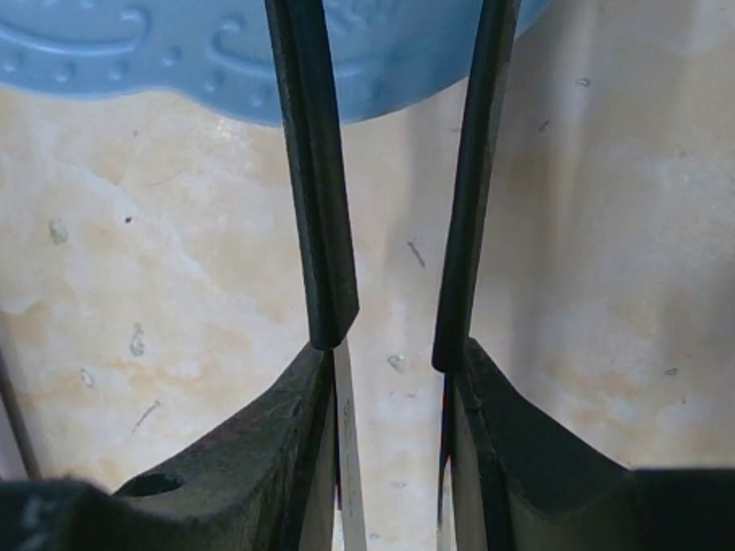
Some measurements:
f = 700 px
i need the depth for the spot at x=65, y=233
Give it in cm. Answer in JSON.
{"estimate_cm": 20.4}
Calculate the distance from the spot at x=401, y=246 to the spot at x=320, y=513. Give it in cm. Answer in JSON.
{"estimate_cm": 8.3}
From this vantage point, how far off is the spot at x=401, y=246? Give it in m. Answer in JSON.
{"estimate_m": 0.172}
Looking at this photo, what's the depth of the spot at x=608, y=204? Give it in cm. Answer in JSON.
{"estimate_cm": 15.3}
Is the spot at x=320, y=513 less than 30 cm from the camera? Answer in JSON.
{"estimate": true}
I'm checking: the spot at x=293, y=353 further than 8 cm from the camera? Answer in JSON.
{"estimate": true}
